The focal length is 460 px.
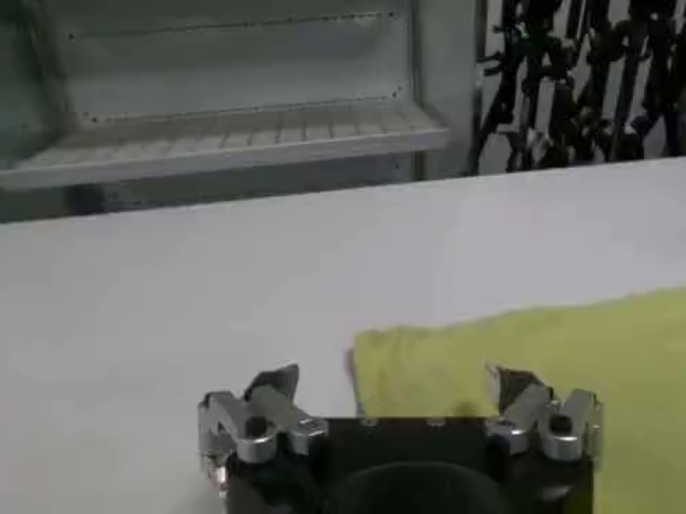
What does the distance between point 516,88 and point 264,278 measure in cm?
96.0

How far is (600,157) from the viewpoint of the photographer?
44.35 inches

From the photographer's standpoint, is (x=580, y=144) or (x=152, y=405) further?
(x=580, y=144)

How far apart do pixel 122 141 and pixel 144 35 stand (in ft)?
1.005

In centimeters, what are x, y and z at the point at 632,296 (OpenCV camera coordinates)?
(19.9, 2.7, 30.5)

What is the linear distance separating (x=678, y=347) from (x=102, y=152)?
1.036 metres

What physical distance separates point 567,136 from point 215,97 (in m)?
0.878

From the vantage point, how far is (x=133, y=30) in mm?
1145

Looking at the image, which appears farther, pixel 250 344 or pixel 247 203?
pixel 247 203

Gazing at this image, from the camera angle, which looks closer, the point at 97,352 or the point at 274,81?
the point at 97,352

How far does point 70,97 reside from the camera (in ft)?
3.919

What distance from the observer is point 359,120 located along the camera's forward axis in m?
1.063

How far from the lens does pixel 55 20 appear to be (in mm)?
1122

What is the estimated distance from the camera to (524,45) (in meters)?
1.041

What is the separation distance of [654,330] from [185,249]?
37.0 centimetres

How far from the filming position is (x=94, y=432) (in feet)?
0.798

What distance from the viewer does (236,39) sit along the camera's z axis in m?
1.177

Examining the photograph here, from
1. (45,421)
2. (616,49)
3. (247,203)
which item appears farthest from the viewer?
(616,49)

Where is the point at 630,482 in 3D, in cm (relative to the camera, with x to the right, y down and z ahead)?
(12.3, 9.7, 18.9)

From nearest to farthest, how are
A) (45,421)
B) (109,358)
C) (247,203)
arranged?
1. (45,421)
2. (109,358)
3. (247,203)

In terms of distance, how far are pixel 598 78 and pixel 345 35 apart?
627mm

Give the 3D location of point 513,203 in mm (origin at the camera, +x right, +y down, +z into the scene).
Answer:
(173, -55, 461)

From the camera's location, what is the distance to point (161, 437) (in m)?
0.236
